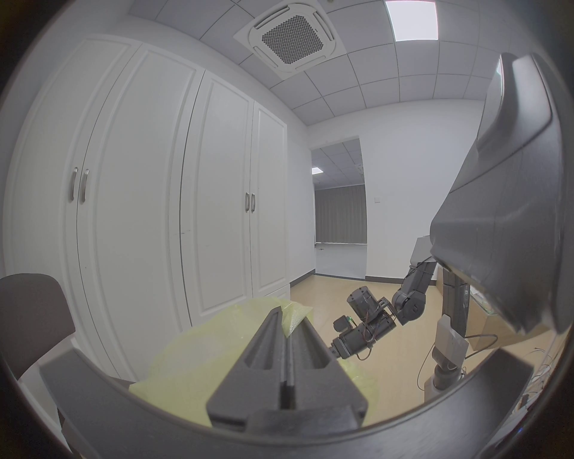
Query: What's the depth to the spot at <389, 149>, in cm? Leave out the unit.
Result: 196
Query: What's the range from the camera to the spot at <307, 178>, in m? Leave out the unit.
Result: 2.73
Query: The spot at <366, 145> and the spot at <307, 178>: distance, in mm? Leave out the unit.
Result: 1170
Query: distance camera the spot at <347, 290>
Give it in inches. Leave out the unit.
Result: 80
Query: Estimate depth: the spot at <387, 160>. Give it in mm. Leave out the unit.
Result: 2002
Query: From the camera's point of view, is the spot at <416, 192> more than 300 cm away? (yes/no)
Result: no
